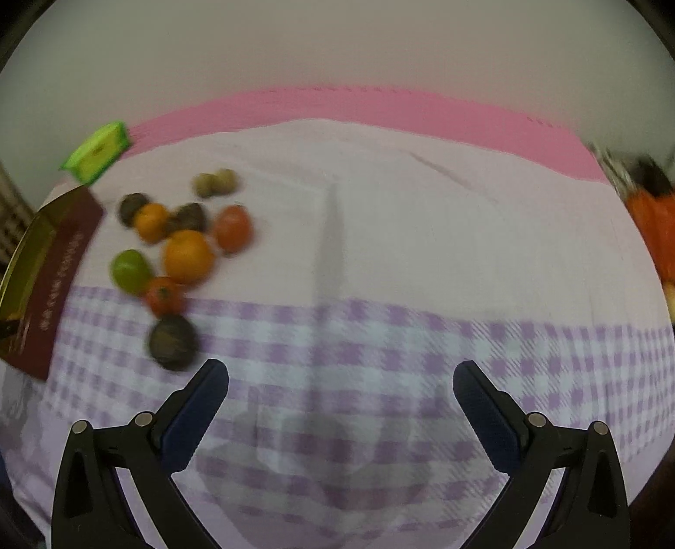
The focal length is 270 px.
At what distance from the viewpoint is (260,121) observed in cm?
34.7

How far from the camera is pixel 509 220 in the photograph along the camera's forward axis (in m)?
0.21

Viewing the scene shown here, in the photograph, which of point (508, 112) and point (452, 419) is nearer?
point (452, 419)

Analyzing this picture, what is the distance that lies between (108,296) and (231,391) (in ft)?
0.56

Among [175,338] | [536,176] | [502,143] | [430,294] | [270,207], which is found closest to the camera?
[175,338]

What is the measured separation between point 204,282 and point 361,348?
129mm

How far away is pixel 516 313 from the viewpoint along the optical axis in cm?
16.4

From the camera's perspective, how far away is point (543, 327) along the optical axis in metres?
0.15

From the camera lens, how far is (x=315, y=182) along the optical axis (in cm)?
24.7

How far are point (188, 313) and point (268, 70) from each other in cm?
40.7

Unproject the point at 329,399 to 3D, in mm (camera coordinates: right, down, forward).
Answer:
(-4, 71, 142)

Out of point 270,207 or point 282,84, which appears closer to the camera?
point 270,207

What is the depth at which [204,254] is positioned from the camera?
0.18m

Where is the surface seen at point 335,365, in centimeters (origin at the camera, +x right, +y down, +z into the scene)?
(-0.1, 5.4, 15.3)

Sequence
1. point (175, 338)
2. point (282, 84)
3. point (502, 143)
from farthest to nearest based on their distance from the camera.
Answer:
point (282, 84), point (502, 143), point (175, 338)

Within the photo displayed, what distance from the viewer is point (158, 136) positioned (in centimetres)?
39.3

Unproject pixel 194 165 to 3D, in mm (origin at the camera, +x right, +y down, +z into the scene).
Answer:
(-188, -145, 297)

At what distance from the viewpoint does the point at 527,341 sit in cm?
15.1

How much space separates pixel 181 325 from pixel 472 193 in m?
0.27

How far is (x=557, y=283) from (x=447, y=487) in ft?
0.60

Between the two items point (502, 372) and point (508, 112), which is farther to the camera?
point (508, 112)

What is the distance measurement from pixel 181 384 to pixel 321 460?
104 millimetres

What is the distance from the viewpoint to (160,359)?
137 mm
